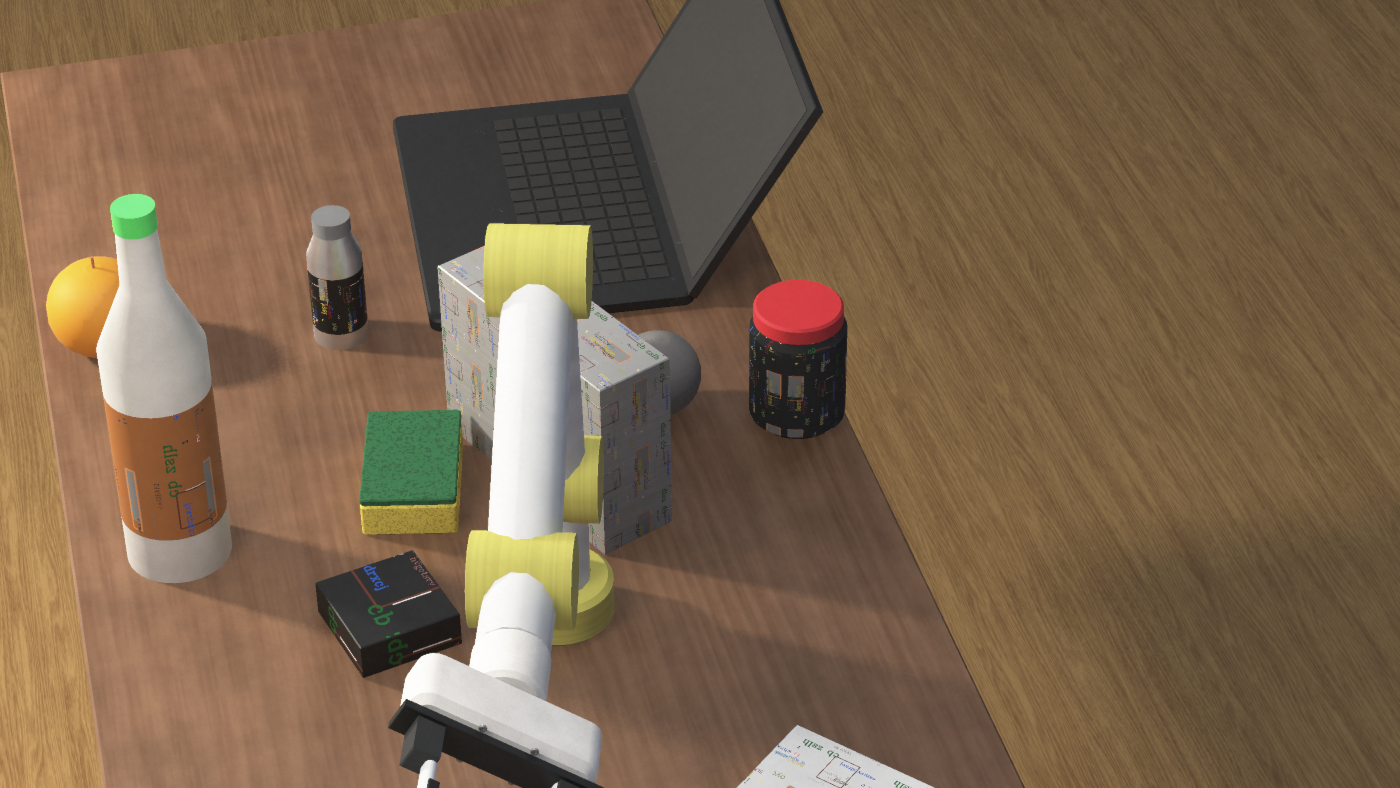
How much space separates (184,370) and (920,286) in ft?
6.724

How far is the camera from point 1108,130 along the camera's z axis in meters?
4.416

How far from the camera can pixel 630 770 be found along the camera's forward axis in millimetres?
2116

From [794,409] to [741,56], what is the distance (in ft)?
1.209

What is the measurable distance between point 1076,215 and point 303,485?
2.070 metres

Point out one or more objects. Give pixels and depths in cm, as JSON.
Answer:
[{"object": "bottle", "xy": [160, 413], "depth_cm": 218.2}, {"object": "sponge", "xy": [411, 472], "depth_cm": 232.1}]

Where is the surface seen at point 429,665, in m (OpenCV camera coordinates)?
(-0.157, 0.158, 1.827)

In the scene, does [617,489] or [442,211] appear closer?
[617,489]

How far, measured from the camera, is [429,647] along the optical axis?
7.234 feet

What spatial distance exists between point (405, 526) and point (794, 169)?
2.100 meters

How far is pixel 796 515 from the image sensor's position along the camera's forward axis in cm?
233.1

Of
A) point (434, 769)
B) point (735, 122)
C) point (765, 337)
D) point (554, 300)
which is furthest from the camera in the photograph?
point (735, 122)

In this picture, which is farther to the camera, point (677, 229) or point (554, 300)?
point (677, 229)

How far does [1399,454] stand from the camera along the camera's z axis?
150.51 inches

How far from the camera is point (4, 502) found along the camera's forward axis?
12.358ft

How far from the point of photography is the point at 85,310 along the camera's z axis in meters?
2.445

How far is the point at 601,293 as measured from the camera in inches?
100.02

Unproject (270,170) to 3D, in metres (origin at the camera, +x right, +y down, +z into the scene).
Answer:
(-0.370, -0.193, 2.712)
